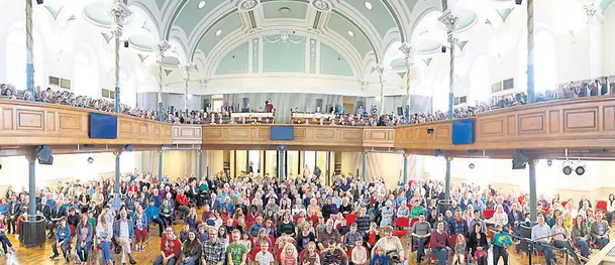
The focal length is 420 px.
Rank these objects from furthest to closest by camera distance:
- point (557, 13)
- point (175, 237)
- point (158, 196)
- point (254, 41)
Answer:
1. point (254, 41)
2. point (557, 13)
3. point (158, 196)
4. point (175, 237)

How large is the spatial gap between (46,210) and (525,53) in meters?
16.9

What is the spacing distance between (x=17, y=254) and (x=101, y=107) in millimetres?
5065

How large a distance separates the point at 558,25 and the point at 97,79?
1901cm

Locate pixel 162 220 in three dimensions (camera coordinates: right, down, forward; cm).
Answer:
(-383, 231, 1069)

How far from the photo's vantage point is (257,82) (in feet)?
79.2

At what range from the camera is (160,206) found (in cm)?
1154

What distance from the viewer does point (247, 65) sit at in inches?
954

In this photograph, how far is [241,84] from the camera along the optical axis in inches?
954

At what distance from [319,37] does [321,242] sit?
1826 centimetres

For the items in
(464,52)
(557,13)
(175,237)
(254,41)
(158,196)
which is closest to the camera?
(175,237)

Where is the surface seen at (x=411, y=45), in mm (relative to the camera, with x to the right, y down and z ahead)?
(3843, -3214, 15986)

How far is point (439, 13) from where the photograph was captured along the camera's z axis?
14.4m

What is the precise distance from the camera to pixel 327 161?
23623 mm

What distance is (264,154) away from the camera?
75.7ft

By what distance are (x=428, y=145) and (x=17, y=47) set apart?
1497 cm

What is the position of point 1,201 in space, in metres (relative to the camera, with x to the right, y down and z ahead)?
(-9.69, 2.17, 12.62)

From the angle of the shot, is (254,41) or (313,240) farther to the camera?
(254,41)

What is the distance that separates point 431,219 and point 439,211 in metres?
3.01

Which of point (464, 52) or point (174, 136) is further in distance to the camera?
point (464, 52)

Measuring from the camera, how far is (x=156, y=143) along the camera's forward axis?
14.5 m

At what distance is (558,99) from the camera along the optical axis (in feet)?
25.7
